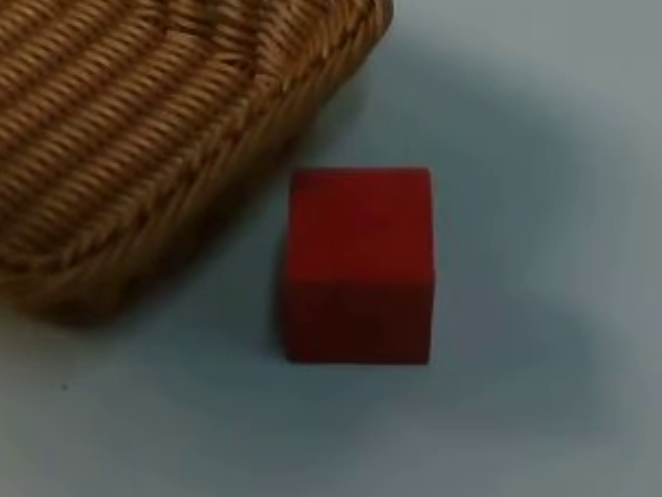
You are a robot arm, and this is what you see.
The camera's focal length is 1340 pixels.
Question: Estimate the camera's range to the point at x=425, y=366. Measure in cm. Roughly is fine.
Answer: Approx. 48 centimetres

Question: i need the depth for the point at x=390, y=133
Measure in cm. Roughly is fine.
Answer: Approx. 55 centimetres

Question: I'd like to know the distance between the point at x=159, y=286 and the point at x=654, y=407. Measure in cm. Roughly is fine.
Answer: Approx. 18 centimetres

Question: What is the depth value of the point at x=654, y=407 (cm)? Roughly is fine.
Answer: Approx. 46 centimetres

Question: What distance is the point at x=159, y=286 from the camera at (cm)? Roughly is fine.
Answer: Approx. 50 centimetres

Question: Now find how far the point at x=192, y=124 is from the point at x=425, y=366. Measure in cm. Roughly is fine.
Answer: Approx. 14 centimetres

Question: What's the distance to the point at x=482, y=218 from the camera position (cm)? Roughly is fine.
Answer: Approx. 52 centimetres

